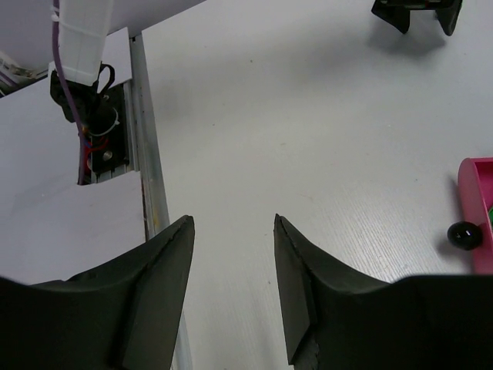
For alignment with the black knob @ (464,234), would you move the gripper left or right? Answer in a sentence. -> The answer is right.
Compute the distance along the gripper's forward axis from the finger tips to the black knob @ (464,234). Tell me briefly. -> 7.7 centimetres or so.
